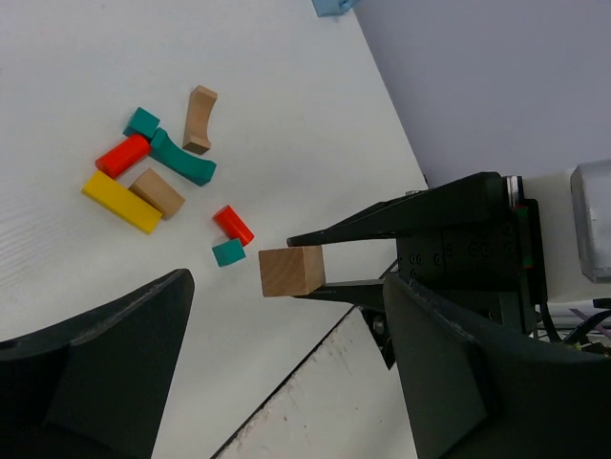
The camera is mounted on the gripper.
Question: After a left-right flip of the picture, where would the teal cube at x=228, y=251 sit relative to the yellow bar: left or right?
1. left
2. right
Answer: 1. left

Question: Camera's view: is leftward or rightward the way to push the red cylinder at x=233, y=225 so it ends up touching the yellow bar?
1. leftward
2. rightward
Answer: 1. leftward

Question: Of left or right, which half of the picture contains the small tan block at x=158, y=192?
1. right
2. left
Answer: 2. left

Question: If arms enter from the left and right edges of the photo and the nearer arm always does the grasp, should the right arm take the small tan block at x=158, y=192?
1. yes
2. no
Answer: 2. no

